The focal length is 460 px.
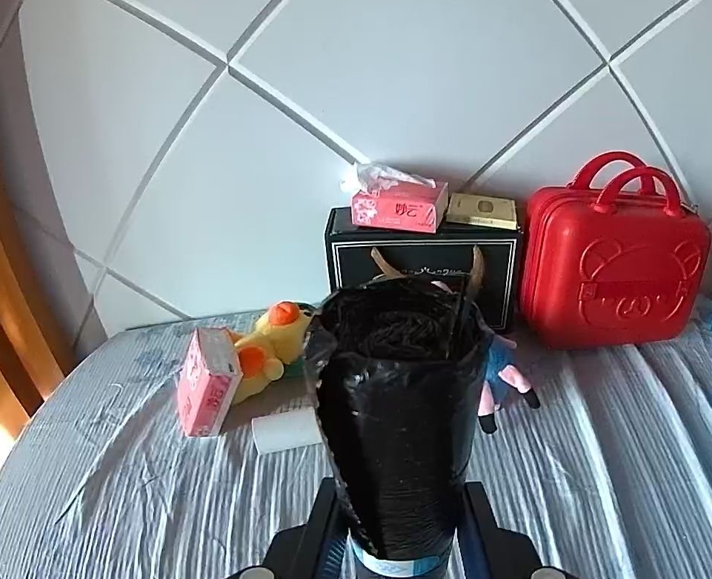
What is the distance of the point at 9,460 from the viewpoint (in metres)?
0.531

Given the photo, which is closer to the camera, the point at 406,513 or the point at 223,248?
the point at 406,513

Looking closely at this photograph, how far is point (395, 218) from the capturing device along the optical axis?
1.970 ft

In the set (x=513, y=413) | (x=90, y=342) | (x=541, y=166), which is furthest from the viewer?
(x=90, y=342)

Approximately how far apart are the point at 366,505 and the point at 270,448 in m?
0.464

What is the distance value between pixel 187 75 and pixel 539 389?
68.4cm

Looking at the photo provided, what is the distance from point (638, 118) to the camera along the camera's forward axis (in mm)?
651

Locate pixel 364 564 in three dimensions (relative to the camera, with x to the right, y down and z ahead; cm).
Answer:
(0.1, 6.7, 9.8)

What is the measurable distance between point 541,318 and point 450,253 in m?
0.162

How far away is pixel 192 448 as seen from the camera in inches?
21.18

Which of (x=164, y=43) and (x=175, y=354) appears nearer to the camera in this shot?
(x=164, y=43)

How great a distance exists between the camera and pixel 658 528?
370mm

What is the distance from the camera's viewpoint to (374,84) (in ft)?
2.084

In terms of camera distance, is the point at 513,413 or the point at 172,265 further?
the point at 172,265

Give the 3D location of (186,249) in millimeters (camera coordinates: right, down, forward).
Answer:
(-290, -76, 749)

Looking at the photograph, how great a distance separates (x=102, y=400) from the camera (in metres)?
0.631

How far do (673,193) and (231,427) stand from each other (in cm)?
70.0

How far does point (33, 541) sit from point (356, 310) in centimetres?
61.3

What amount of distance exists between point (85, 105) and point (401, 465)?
30.36 inches

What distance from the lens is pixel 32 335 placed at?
0.679 m

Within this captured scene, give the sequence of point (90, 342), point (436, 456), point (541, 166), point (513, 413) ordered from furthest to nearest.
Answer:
point (90, 342), point (541, 166), point (513, 413), point (436, 456)

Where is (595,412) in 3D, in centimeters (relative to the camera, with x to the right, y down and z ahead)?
(31.5, 15.3, 52.7)

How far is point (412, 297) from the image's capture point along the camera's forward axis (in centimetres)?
8.3
